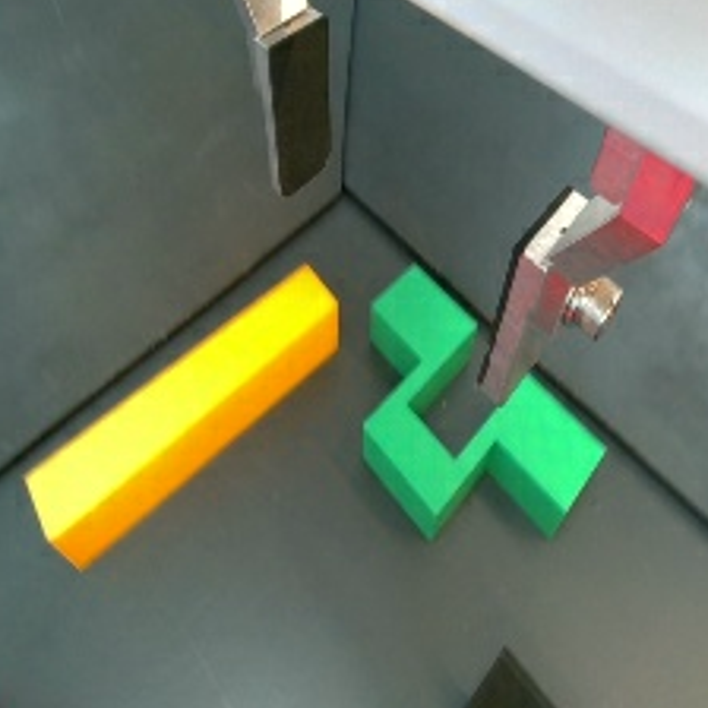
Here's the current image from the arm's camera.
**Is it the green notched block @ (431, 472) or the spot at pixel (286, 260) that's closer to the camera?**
green notched block @ (431, 472)

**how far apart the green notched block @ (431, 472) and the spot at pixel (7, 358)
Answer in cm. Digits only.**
27.1

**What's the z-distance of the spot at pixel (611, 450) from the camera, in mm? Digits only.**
329

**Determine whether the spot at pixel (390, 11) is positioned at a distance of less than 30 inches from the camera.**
Yes

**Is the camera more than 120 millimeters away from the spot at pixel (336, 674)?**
Yes

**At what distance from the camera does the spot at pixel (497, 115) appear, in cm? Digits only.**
36.4

